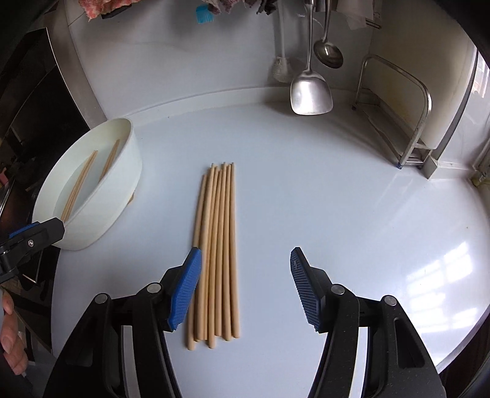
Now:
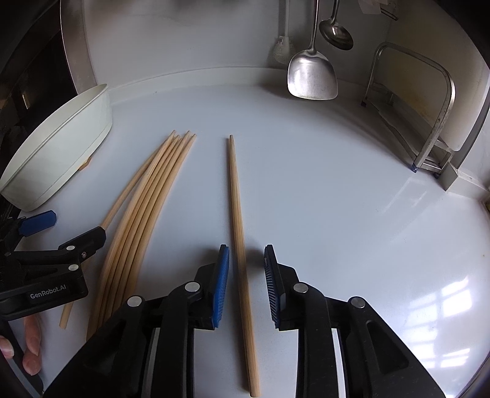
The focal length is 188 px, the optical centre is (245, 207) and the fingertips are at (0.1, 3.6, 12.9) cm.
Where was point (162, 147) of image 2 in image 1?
[209, 180]
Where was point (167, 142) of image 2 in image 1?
[212, 175]
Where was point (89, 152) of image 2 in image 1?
[133, 187]
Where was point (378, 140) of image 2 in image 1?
[368, 145]
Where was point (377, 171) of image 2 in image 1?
[369, 175]
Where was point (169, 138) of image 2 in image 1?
[211, 171]
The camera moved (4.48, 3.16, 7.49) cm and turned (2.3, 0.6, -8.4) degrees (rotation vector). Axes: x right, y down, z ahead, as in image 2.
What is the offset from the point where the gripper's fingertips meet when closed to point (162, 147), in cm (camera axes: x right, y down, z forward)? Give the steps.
Same point in image 1: (209, 180)
Lens distortion: too large to triangulate
Estimated depth ≈ 19.3 cm
Right of the camera ≈ -9.6 cm
Down from the camera ≈ -7.0 cm
From the fingertips = (right, down, depth) - fingertips = (-9.6, -7.0, 19.3) - (0.1, 3.6, 12.9) = (-9.7, -10.6, 6.4) cm
Between the fingers? no
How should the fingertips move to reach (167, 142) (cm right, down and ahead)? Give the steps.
Same point in image 1: (212, 175)
Lens distortion: too large to triangulate
Estimated depth ≈ 20.0 cm
Right of the camera ≈ -9.3 cm
Down from the camera ≈ -7.7 cm
From the fingertips = (right, down, depth) - fingertips = (-9.3, -7.7, 20.0) - (0.1, 3.6, 12.9) = (-9.4, -11.3, 7.1) cm
Between the fingers? no
